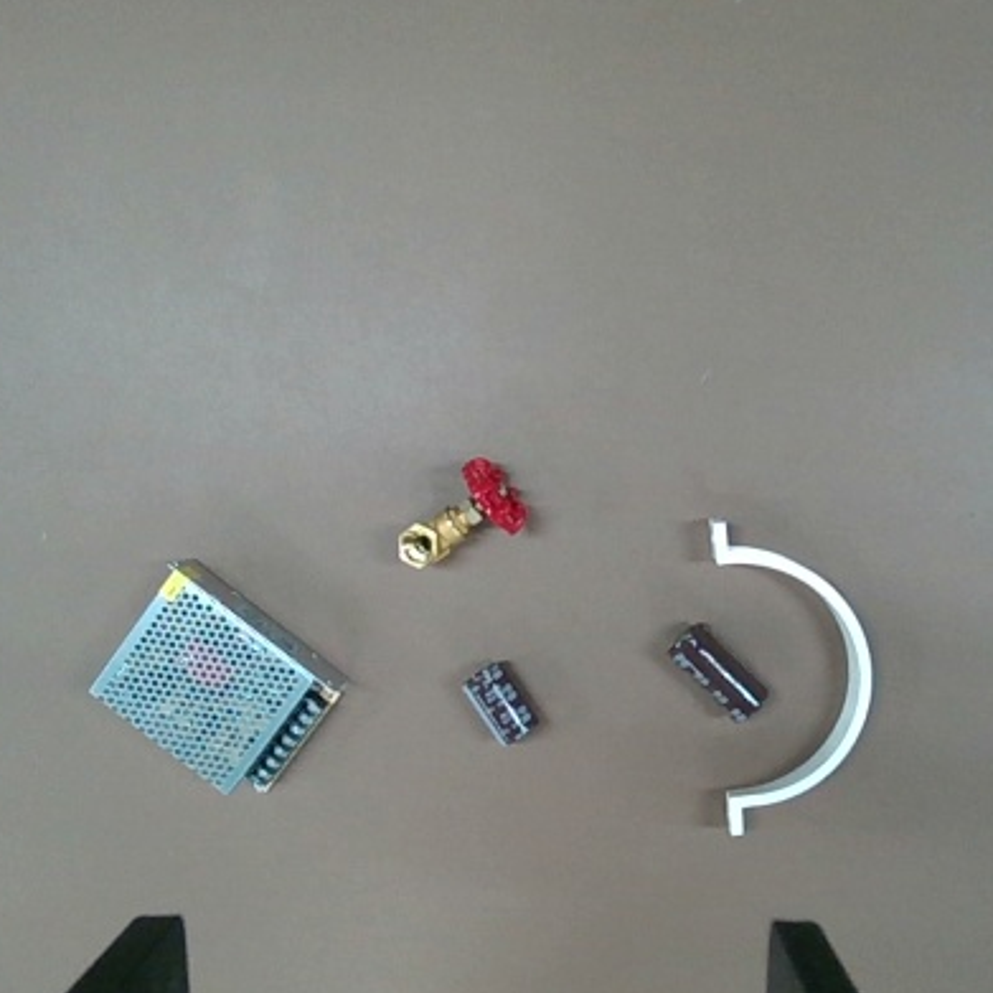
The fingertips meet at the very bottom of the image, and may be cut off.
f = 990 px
Distance from the claw tips to the red valve at x=493, y=496 is estimated at 429 mm.
